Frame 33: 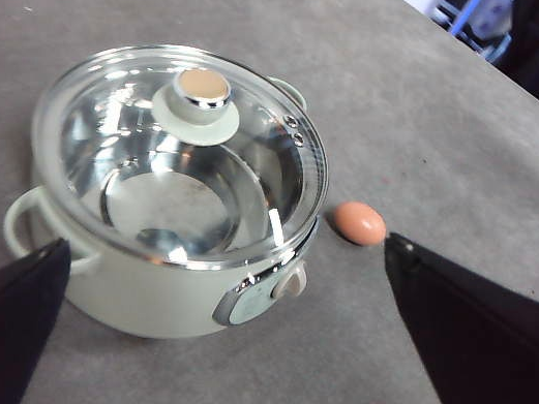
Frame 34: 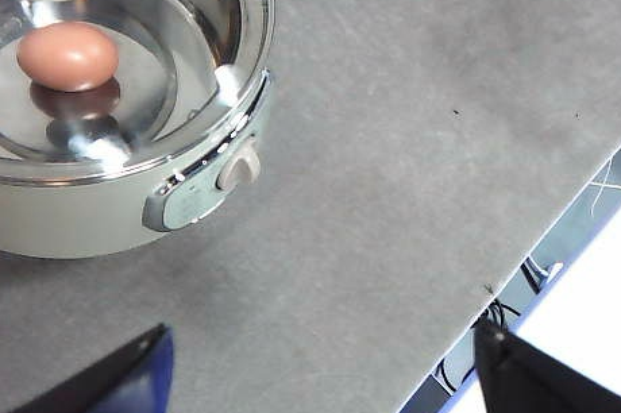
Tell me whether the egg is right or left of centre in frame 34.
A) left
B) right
A) left
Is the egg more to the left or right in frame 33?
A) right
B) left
A) right
